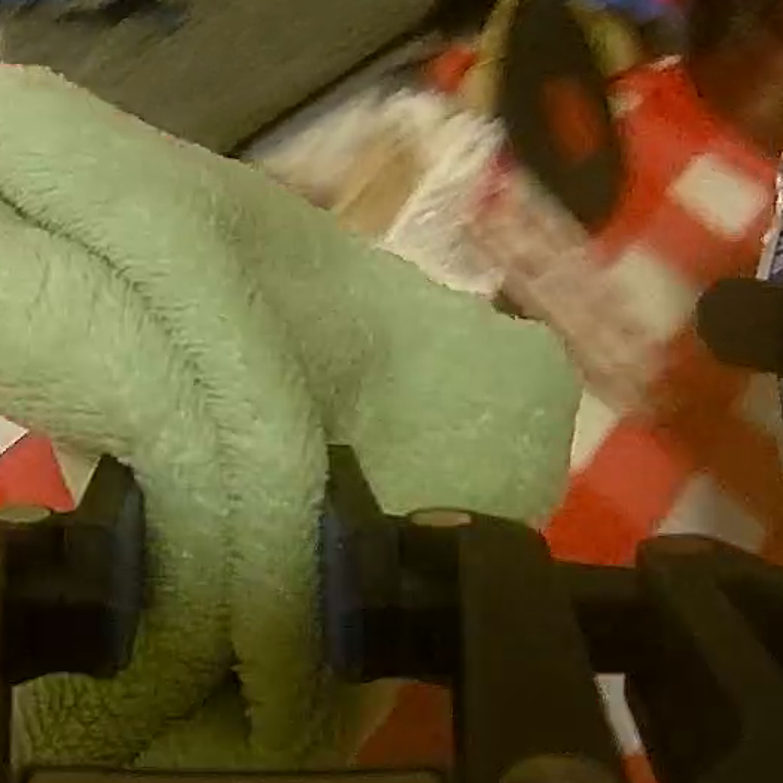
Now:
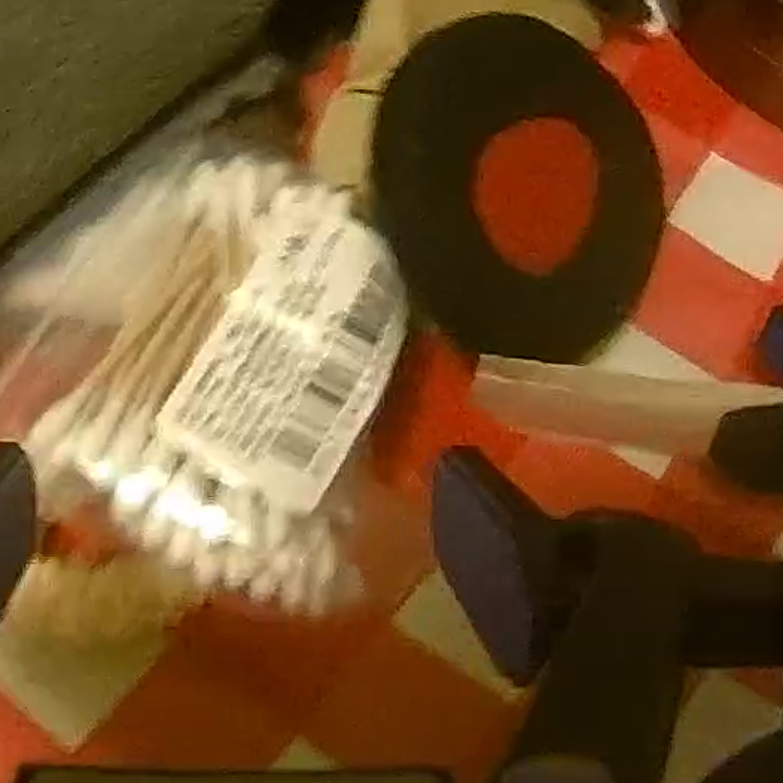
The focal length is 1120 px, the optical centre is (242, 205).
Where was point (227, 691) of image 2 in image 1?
hidden
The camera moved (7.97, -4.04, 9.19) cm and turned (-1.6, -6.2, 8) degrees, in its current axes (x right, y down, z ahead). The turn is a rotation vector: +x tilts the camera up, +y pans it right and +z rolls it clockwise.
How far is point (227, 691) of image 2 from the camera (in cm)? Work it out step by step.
In image 1: hidden, so can't triangulate
Depth ~ 18.5 cm
